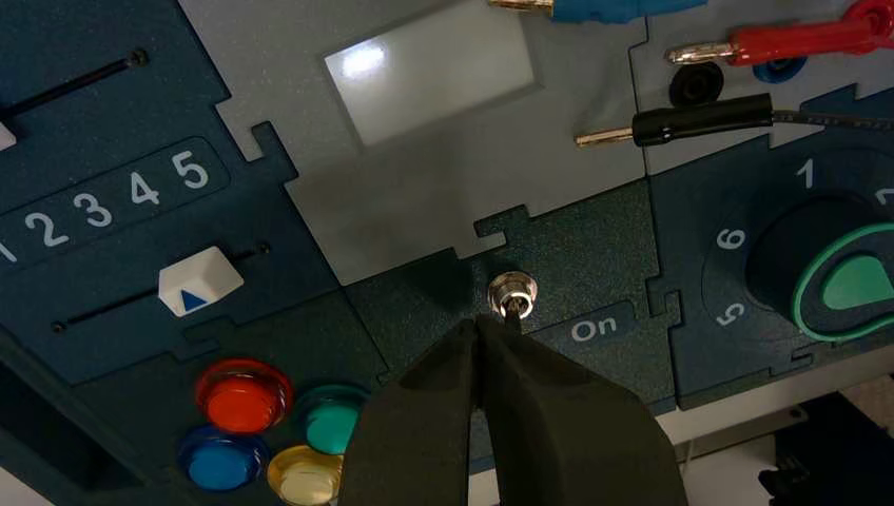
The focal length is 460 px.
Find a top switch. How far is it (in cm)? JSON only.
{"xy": [199, 279], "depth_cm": 12.2}
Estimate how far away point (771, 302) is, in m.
0.150
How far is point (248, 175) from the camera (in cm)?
12.4
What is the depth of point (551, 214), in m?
0.139
